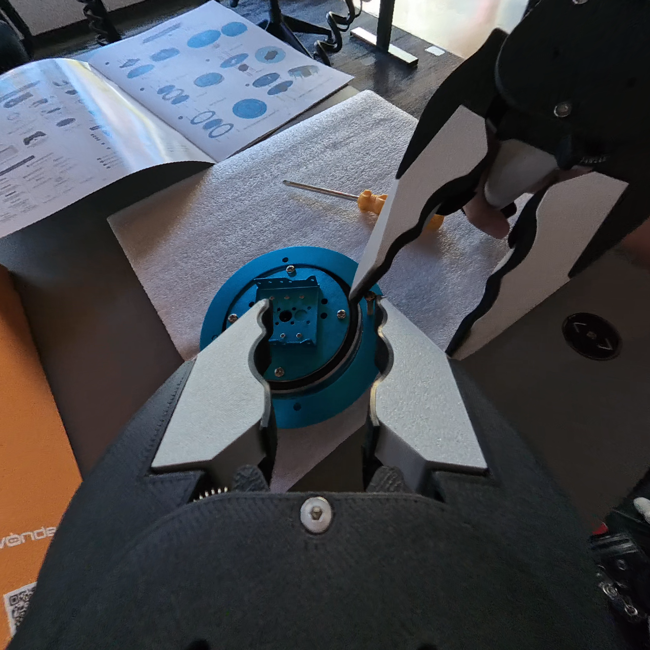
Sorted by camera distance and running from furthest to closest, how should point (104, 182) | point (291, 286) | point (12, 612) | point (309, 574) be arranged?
1. point (104, 182)
2. point (291, 286)
3. point (12, 612)
4. point (309, 574)

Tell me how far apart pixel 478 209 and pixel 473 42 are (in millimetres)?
2478

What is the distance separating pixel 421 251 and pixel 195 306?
0.179m

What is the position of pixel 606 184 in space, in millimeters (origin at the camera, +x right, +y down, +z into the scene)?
(114, -57, 110)

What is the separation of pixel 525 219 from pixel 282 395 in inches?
5.93

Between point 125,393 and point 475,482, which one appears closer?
point 475,482

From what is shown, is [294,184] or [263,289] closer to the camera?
[263,289]

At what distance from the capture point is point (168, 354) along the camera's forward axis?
0.192m

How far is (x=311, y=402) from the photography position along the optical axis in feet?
0.493

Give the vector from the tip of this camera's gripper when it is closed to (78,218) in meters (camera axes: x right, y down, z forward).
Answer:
(-0.228, -0.085, 0.100)

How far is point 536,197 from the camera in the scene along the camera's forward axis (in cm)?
12.0

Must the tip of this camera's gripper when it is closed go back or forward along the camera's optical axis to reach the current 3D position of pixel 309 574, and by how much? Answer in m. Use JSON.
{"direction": "back", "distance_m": 0.110}

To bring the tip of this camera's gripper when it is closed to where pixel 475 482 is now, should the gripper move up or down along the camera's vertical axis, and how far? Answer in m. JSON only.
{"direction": "down", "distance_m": 0.048}

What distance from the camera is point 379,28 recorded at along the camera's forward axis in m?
1.644

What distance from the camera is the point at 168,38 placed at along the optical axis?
37.6 centimetres

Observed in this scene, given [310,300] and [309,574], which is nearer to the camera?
[309,574]

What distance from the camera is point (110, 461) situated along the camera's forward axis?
0.207ft

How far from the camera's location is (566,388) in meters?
0.170

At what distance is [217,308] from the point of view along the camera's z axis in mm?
184

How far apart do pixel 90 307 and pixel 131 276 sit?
3.6 cm

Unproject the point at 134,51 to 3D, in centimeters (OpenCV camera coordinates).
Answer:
(-25.3, -36.4, 36.2)

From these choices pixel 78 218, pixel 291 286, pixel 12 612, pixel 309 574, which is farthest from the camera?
pixel 78 218

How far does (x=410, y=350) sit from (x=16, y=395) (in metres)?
0.218

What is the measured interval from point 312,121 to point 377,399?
0.325m

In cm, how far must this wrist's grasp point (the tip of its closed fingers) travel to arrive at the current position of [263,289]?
5.1

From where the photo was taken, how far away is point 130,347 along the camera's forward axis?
19.6cm

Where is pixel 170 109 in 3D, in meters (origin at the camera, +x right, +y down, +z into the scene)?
(-0.178, -0.247, 0.313)
